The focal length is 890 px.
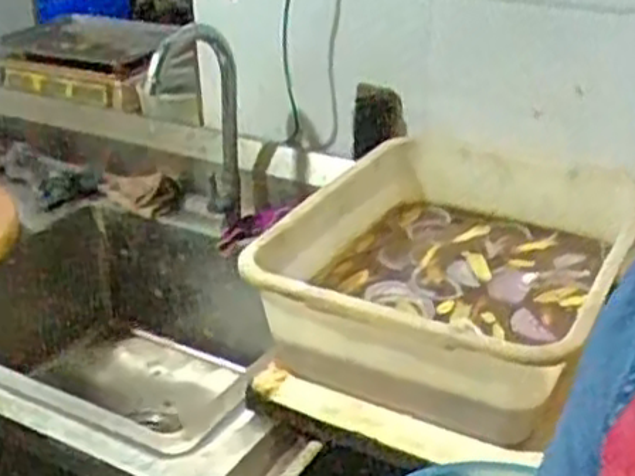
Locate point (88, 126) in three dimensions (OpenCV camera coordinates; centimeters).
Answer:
(-42.0, -20.4, 163.5)

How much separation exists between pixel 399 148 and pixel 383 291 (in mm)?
248

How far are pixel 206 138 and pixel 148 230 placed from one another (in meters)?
0.19

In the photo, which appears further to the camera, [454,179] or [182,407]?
[182,407]

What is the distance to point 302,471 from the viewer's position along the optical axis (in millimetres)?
907

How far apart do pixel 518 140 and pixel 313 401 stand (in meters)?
0.52

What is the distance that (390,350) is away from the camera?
0.84 m

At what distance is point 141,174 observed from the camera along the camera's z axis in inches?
60.84

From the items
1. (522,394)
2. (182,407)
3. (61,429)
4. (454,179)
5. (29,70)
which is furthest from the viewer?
(29,70)

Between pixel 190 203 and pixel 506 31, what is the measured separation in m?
0.62

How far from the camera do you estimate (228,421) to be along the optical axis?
3.245ft

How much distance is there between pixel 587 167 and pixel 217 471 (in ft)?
2.01

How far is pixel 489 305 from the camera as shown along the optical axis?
102.4cm

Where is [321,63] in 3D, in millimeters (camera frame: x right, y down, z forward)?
(6, -285, 1448)

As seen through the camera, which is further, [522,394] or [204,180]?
[204,180]

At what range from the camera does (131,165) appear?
1.57 metres

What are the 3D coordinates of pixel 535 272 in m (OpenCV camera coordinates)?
(0.268, 0.043, 1.096)

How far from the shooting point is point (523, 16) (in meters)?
1.30

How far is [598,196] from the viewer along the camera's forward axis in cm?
115.9

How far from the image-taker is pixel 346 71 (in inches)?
54.36

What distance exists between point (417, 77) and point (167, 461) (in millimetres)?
656

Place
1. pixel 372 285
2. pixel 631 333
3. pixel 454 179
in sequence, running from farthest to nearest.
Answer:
pixel 454 179 → pixel 372 285 → pixel 631 333

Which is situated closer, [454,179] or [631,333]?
[631,333]
